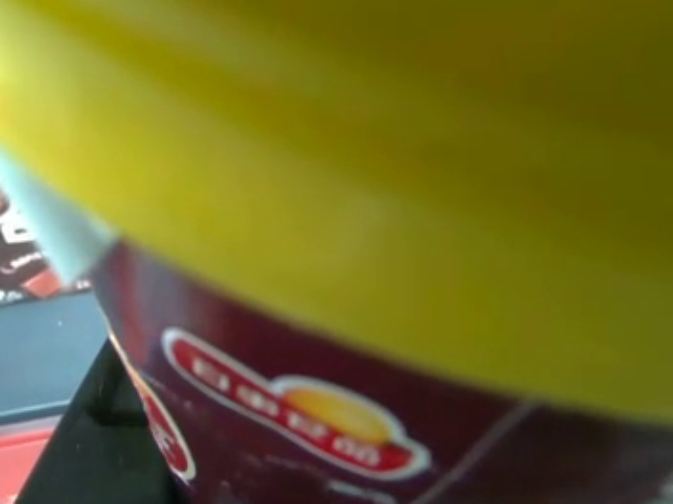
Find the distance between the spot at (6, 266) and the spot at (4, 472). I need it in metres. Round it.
0.10 meters
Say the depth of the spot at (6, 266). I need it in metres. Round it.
0.29 meters
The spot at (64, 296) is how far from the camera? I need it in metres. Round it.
0.32 meters
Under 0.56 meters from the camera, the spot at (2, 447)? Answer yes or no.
yes
